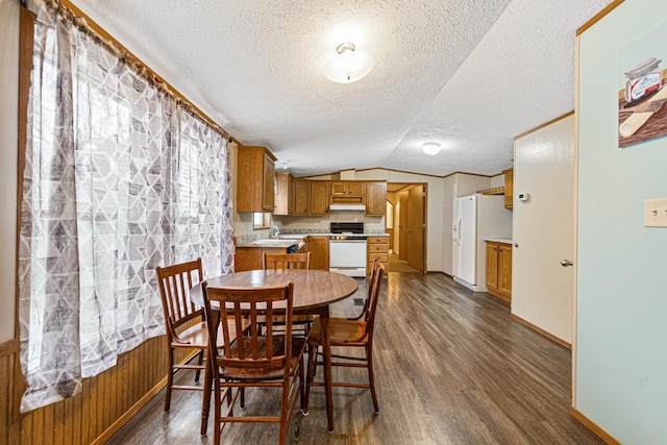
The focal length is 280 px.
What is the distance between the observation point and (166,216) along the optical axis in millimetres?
1877

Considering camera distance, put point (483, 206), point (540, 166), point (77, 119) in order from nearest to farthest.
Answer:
1. point (77, 119)
2. point (540, 166)
3. point (483, 206)

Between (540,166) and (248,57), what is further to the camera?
(540,166)

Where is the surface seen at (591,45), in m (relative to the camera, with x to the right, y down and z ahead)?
(1.51, -1.04, 1.61)

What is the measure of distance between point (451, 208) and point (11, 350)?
20.3 feet

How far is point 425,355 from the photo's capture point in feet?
7.97

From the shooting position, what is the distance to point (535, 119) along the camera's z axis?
291 centimetres

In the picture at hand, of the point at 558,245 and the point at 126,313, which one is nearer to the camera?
the point at 126,313

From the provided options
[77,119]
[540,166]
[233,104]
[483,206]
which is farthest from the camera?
[483,206]

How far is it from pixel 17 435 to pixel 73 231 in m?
0.78

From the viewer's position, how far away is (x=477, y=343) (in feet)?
8.81

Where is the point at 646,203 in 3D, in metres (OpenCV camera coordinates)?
(1.49, -0.09, 1.31)

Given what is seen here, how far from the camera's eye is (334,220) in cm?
644

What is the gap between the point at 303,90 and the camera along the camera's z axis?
7.54 feet

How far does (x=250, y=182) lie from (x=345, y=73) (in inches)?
84.2

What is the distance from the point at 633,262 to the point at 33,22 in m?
2.83

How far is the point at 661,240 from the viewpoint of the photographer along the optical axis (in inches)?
49.3

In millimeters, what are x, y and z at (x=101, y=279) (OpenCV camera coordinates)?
(-1158, 286, 1375)

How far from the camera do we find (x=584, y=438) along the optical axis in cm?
152

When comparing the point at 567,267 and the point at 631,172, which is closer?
the point at 631,172

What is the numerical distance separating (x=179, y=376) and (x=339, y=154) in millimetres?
3703

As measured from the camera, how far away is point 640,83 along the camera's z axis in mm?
1326

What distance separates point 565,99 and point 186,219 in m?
3.44
